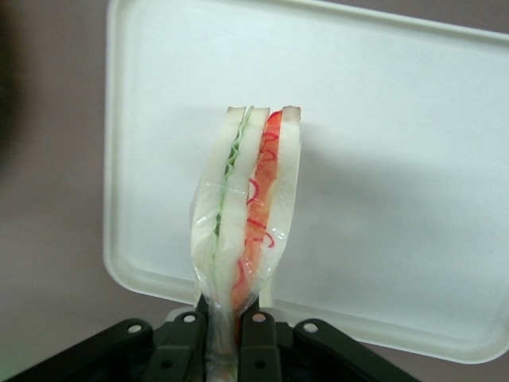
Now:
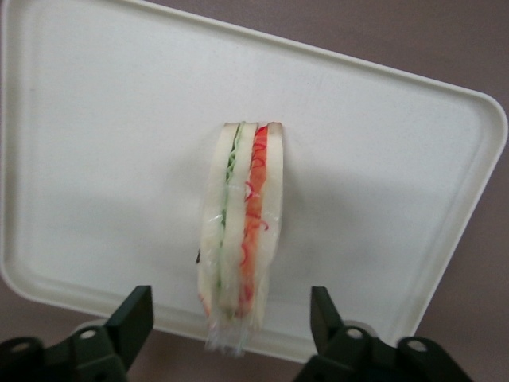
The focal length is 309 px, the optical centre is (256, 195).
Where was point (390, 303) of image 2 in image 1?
[499, 289]
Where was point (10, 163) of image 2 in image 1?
[113, 163]
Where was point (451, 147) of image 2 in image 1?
out of view
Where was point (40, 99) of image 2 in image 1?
[140, 97]
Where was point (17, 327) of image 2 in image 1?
[120, 317]
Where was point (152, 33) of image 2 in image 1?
[252, 21]
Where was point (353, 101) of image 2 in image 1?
[468, 76]
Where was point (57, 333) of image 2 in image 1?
[156, 323]
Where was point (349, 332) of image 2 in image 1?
on the gripper
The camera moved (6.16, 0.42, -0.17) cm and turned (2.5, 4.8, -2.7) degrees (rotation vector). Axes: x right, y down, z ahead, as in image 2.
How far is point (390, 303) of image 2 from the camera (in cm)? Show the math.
Match in image 1: (499, 289)
Lens distortion: small
With the camera's turn undone = (499, 289) rotated by (-2.5, -4.8, 2.7) degrees = (458, 308)
Parallax in x = 458 − 390 = 68 px
Pixels from centre = 458 − 256 = 202 px
Depth = (focal length × move right − pixels from centre × move ahead) / parallax = (309 × 6.16 − 202 × (-0.17)) / 68 = (1903.44 − (-34.34)) / 68 = 1937.78 / 68 = 28.5 cm
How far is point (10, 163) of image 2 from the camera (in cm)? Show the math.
Match in image 1: (113, 163)
Lens distortion: small
With the camera's turn undone = (113, 163) rotated by (-2.5, -4.8, 2.7) degrees = (82, 168)
Parallax in x = 82 − 10 = 72 px
Pixels from centre = 82 − 256 = -174 px
Depth = (focal length × move right − pixels from centre × move ahead) / parallax = (309 × 6.16 − (-174) × (-0.17)) / 72 = (1903.44 − 29.58) / 72 = 1873.86 / 72 = 26.0 cm
